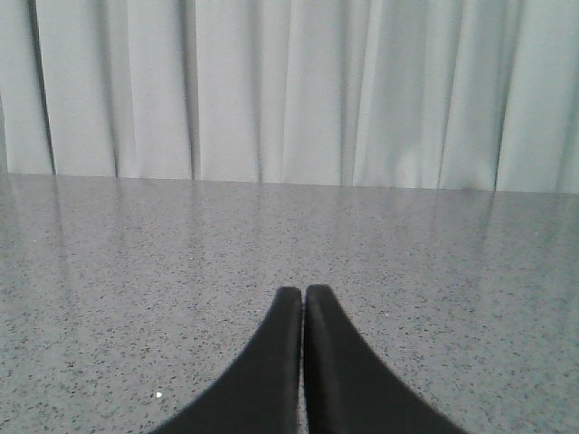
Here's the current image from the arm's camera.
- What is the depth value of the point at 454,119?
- 71.0 cm
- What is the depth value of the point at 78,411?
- 26.0 cm
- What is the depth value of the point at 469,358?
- 31.5 cm
